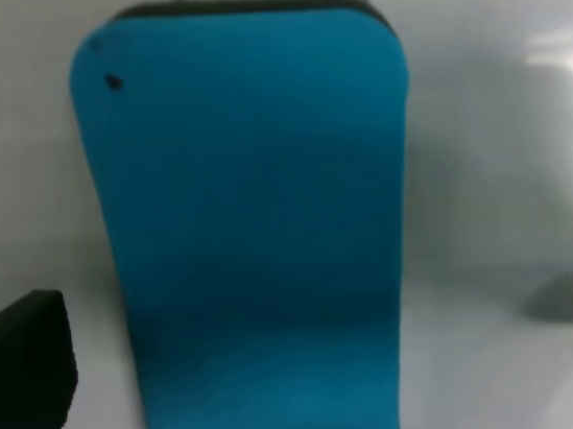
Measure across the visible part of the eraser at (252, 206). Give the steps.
Real span ≈ 5.1 cm
Opposite edges: (101, 206), (402, 206)
Apparent span = 402 − 101 = 301 px
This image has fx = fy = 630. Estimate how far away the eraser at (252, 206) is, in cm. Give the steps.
Distance from the camera = focal length × real span ÷ apparent span = 630 × 5.1 ÷ 301 = 10.7 cm
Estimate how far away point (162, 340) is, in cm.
11.9
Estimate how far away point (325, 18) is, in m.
0.095
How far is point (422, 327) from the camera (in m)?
0.126
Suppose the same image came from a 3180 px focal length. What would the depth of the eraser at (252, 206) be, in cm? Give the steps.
Distance from the camera = focal length × real span ÷ apparent span = 3180 × 5.1 ÷ 301 = 53.9 cm
